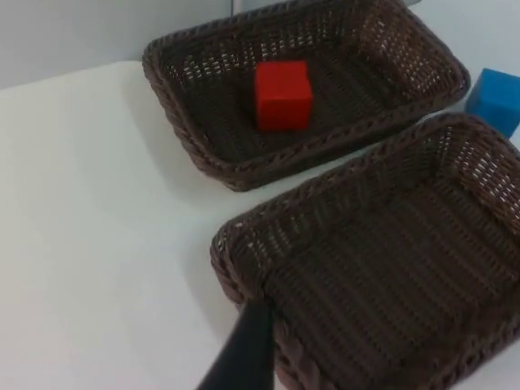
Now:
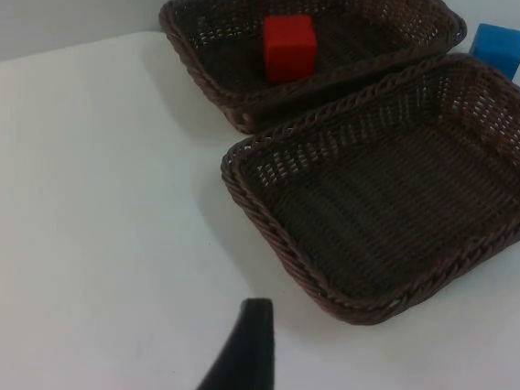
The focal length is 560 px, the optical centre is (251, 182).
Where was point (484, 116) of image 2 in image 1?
[485, 180]
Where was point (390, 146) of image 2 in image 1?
[386, 209]
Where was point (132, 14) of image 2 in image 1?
[113, 44]
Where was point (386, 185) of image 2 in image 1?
[382, 257]
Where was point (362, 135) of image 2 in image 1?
[358, 200]
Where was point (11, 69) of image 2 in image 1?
out of view
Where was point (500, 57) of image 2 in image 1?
[503, 110]
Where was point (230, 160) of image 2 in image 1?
[220, 247]
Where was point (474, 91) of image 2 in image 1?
[476, 153]
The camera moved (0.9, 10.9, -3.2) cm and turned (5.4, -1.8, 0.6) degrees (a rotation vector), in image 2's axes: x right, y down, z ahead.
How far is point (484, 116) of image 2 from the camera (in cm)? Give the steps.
In image 1: (485, 180)
Lens distortion: small
Without the rotation = (485, 180) rotated by (-5.4, 1.8, -0.6) degrees = (507, 231)
Shift in y = 231 - 116 = 115 px
Pixels from centre = 231 - 182 = 49 px
Depth = (focal length * move down - pixels from centre * move ahead) / shift = (560 * 10.9 - 49 * (-3.2)) / 115 = (6104 - (-156.8)) / 115 = 6260.8 / 115 = 54.4 cm
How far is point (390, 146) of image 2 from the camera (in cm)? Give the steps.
In image 1: (386, 209)
Lens distortion: small
Without the rotation = (386, 209) rotated by (-5.4, 1.8, -0.6) degrees = (407, 261)
Shift in y = 261 - 146 = 115 px
Pixels from centre = 261 - 182 = 79 px
Depth = (focal length * move down - pixels from centre * move ahead) / shift = (560 * 10.9 - 79 * (-3.2)) / 115 = (6104 - (-252.8)) / 115 = 6356.8 / 115 = 55.3 cm
